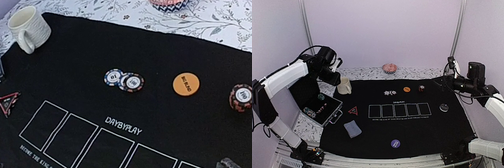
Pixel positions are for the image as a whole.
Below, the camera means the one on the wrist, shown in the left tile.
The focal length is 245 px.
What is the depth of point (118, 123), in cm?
41.6
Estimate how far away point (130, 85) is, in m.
0.46
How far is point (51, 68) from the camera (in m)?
0.57
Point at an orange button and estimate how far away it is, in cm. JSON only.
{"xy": [185, 84], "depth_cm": 42.3}
